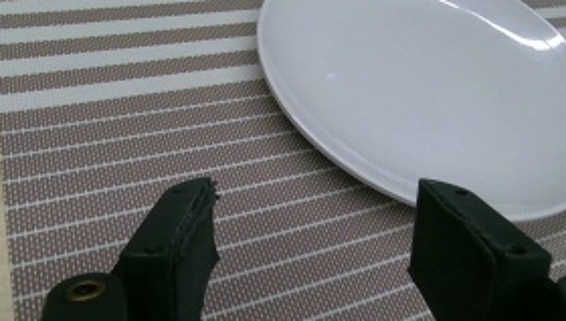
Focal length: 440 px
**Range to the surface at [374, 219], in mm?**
200 mm.

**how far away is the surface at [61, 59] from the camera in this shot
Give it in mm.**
220 mm.

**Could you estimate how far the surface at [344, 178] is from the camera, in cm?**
21.0 cm.

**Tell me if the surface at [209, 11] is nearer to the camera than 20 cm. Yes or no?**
No.

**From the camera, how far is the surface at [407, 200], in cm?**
18.7 cm.

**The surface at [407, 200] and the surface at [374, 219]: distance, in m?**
0.020 m.

